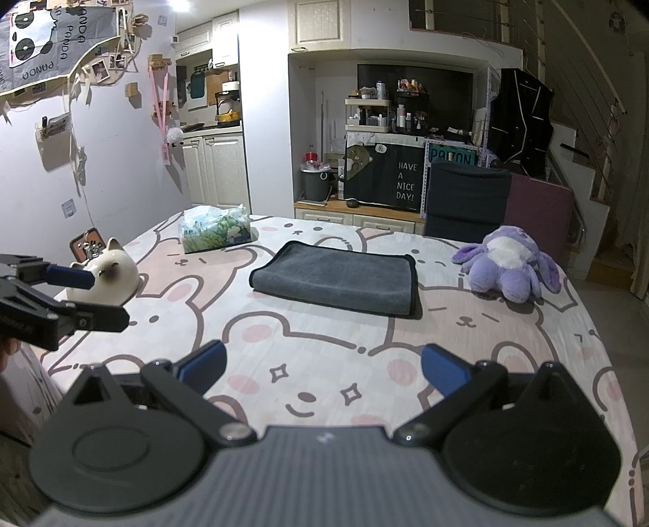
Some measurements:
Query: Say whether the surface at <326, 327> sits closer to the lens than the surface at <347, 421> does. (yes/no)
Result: no
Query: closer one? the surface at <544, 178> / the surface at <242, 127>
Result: the surface at <544, 178>
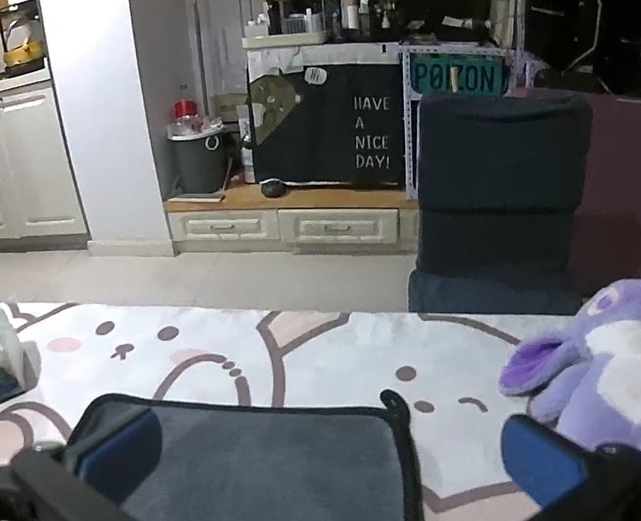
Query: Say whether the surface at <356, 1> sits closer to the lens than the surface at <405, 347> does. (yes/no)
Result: no
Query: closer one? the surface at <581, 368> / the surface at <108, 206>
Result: the surface at <581, 368>
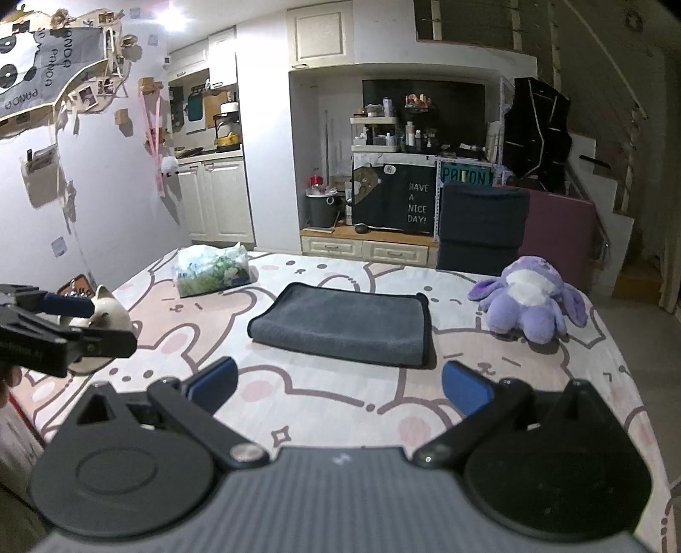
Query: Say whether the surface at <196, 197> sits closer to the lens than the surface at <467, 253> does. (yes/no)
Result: no
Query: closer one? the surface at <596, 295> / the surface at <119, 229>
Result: the surface at <119, 229>
